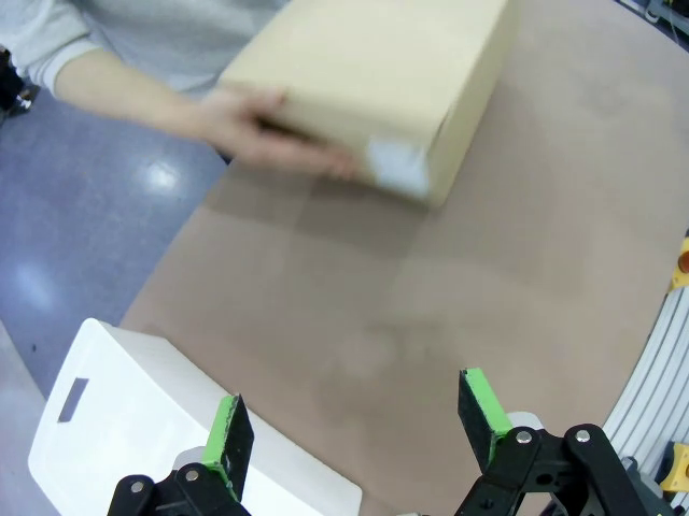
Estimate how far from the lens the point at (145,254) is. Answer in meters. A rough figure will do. 1.64 m.
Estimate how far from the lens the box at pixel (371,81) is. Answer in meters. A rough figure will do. 0.28 m.
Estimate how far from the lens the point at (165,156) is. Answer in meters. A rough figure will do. 1.73 m.
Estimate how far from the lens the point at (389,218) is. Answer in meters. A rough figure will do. 0.47 m.
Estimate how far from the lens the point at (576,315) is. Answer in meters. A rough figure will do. 0.41 m.
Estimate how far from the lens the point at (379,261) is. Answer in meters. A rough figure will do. 0.46 m.
